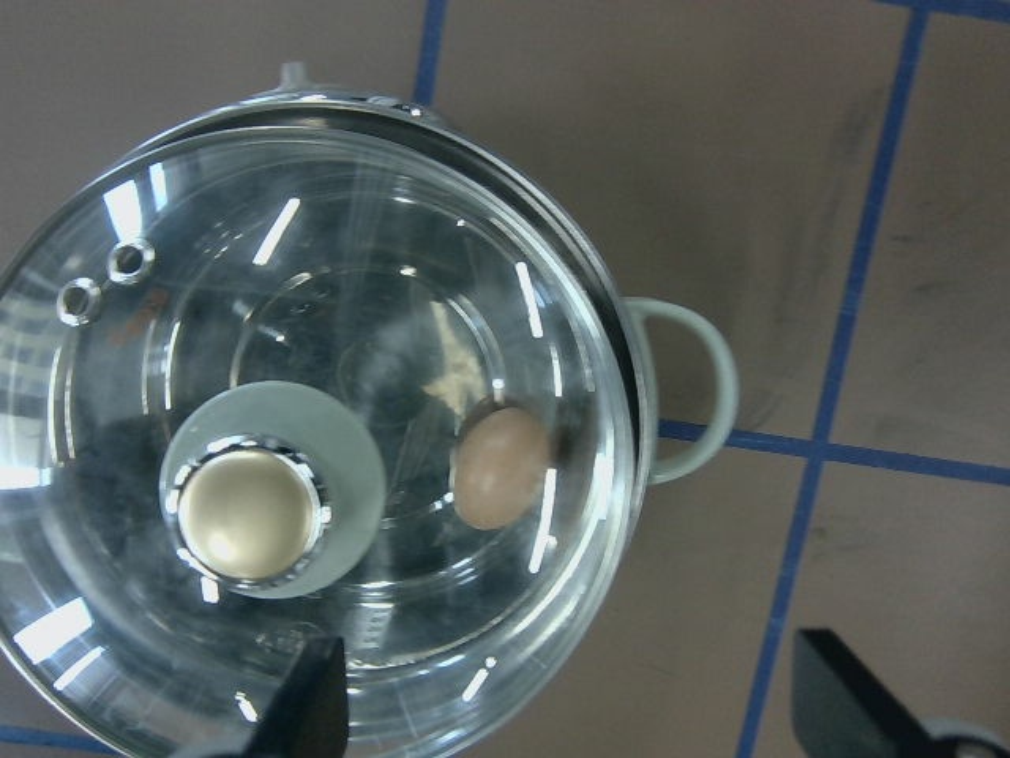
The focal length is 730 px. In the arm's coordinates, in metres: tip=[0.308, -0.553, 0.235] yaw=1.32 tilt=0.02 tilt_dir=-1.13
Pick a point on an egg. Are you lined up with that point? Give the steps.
Egg: at (502, 457)
Going straight down, the gripper lands at: (542, 478)
Gap right in the picture: about -0.017 m
Gap up in the picture: about 0.009 m
Picture right, in the arm's axes = (cos(yaw), sin(yaw)) = (cos(1.32), sin(1.32)) = (0.248, 0.969)
Picture up, in the arm's axes = (-sin(yaw), cos(yaw)) = (-0.969, 0.248)
Move = gap right * picture right + gap up * picture up = -0.017 * (0.248, 0.969) + 0.009 * (-0.969, 0.248) = (-0.013, -0.014) m
Target = tip + move = (0.308, -0.553) + (-0.013, -0.014) = (0.295, -0.567) m
Distance to move = sqrt((-0.013)^2 + (-0.014)^2) = 0.019 m
Lined up (within 0.02 m)? 0.019 < 0.02, so yes
